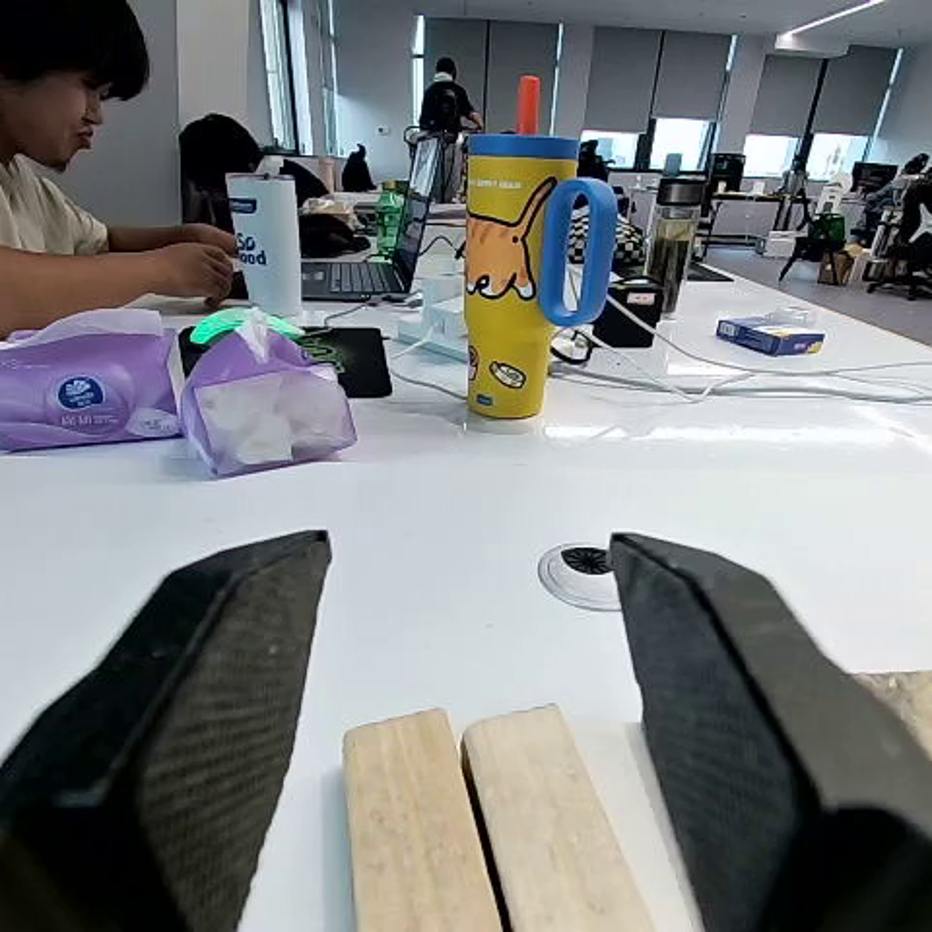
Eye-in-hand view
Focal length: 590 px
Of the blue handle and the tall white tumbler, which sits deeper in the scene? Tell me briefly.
Probably the tall white tumbler.
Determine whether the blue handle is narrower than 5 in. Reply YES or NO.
YES.
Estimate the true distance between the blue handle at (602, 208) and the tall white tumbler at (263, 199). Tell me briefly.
Best guess: 20.6 in.
